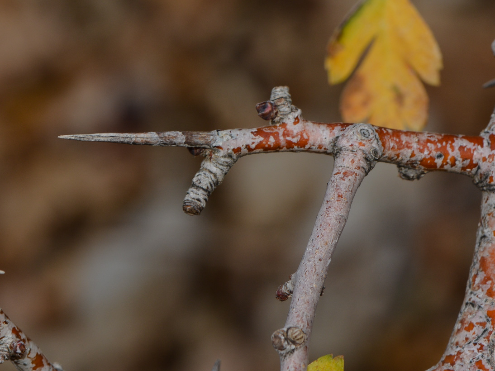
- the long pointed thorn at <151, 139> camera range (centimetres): 14
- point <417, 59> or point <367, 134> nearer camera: point <367, 134>
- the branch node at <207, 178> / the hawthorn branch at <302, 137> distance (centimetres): 2
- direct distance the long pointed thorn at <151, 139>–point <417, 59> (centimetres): 11
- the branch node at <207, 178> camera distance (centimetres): 15
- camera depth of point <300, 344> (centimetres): 12
